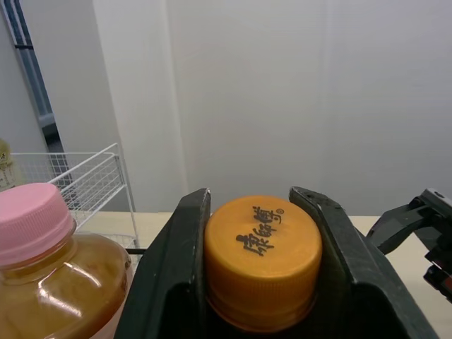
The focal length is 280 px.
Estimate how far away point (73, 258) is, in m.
0.102
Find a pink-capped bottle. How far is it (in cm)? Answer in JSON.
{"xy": [65, 280], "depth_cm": 9.7}
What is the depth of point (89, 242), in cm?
11.3
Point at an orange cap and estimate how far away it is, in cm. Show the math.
Pixel: (263, 241)
Endpoints: (205, 264), (319, 264)
Span in the image = 319 − 205 = 114 px
Physical span ≈ 2.6 cm
Distance from the camera = focal length × physical span ÷ span in the image = 280 × 2.6 ÷ 114 = 6.4 cm
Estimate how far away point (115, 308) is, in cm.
10.1
